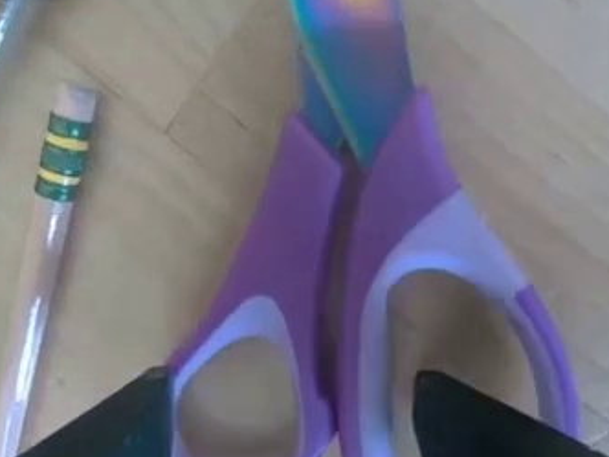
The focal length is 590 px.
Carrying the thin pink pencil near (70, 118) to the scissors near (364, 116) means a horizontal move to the right in the frame.
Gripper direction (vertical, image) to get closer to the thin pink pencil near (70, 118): up.
